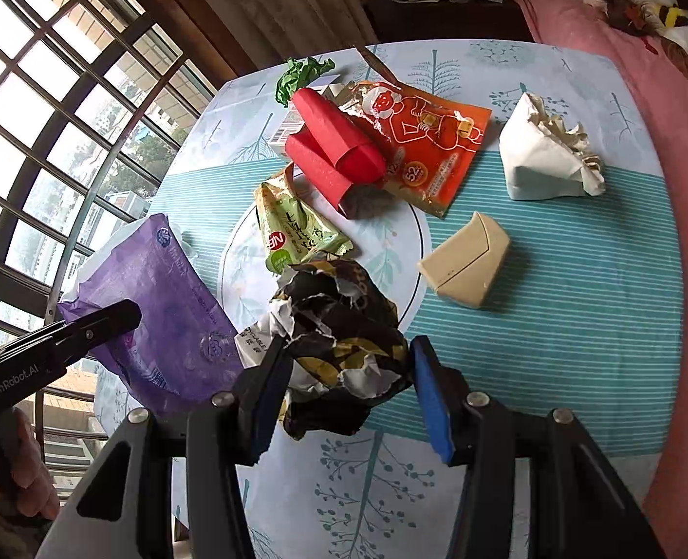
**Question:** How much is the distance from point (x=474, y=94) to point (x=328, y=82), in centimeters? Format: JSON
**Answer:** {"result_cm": 15.2}

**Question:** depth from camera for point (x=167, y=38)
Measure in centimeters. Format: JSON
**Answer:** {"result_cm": 49.8}

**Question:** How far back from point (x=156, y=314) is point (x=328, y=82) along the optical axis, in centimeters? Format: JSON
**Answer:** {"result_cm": 12.4}

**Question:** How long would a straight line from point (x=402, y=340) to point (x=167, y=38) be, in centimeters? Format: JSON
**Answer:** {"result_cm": 92.0}

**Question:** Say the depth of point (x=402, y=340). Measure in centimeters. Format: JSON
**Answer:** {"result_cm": 11.8}

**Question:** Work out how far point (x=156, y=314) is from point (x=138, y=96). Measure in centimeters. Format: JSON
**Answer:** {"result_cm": 72.8}

